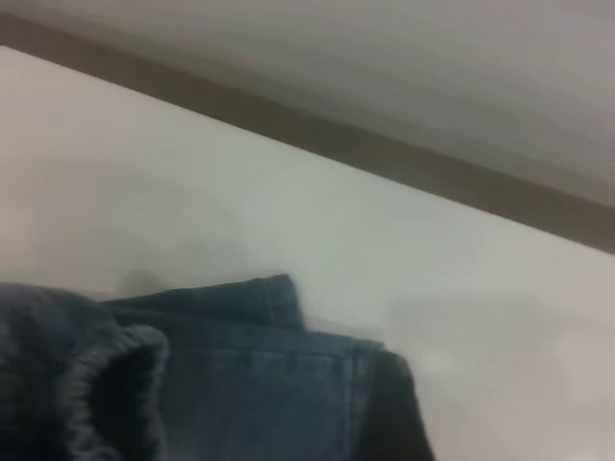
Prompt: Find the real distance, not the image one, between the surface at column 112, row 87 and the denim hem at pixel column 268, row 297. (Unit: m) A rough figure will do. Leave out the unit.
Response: 0.20

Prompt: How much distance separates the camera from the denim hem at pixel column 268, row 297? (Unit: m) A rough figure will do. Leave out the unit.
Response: 0.38

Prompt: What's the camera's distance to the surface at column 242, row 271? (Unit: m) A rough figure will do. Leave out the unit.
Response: 0.39

